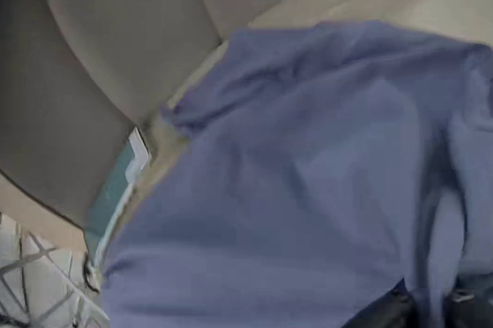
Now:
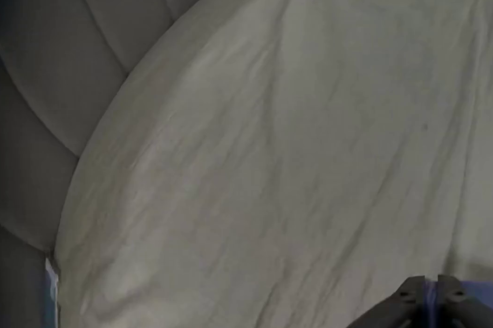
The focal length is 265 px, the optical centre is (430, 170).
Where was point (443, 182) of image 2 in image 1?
out of view
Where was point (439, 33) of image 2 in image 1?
out of view
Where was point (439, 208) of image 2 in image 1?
out of view
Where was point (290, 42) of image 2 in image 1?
out of view
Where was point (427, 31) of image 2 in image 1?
out of view
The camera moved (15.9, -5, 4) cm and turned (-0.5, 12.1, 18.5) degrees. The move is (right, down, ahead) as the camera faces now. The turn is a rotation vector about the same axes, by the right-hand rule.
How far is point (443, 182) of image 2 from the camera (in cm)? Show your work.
Same point in image 1: out of view, so can't triangulate
Estimated depth ≈ 18.7 cm
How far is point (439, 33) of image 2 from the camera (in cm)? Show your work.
Same point in image 1: out of view, so can't triangulate
Estimated depth ≈ 27.2 cm
